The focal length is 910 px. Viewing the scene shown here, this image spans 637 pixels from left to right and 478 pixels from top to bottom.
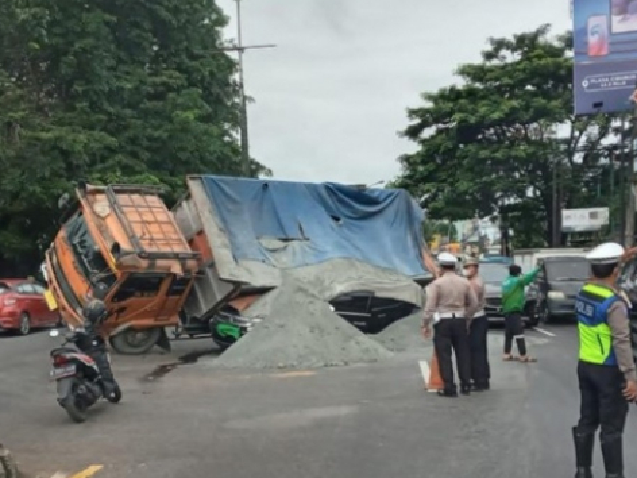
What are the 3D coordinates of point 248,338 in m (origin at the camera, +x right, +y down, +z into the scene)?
(-1.15, 1.64, 15.09)

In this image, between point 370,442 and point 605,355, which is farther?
point 370,442

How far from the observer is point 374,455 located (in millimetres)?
7632

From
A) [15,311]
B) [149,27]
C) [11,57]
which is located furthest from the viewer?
[149,27]

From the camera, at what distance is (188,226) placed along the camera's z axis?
17.5 meters

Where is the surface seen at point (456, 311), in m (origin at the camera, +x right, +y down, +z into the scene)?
(1.68, 0.88, 11.18)

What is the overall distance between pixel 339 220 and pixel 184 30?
18.2 m

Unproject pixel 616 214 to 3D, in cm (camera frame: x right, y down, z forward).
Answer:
(1330, -112, 4147)

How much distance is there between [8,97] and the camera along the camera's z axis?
28.3 meters

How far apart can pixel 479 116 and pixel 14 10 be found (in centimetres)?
2157

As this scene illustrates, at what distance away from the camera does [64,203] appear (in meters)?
17.1

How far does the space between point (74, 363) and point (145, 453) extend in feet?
6.78

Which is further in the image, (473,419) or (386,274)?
(386,274)

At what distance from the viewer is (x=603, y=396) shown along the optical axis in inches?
253

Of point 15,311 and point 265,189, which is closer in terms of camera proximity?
point 265,189

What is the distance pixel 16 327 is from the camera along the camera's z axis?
22.1 m

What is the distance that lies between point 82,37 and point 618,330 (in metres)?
26.9

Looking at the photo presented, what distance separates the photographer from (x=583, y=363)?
6599mm

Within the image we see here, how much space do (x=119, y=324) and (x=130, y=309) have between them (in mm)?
395

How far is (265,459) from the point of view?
7.53 meters

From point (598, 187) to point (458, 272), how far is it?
32.4 m

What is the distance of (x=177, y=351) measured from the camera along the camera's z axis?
1754 centimetres

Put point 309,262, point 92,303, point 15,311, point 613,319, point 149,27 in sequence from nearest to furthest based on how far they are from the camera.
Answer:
1. point 613,319
2. point 92,303
3. point 309,262
4. point 15,311
5. point 149,27
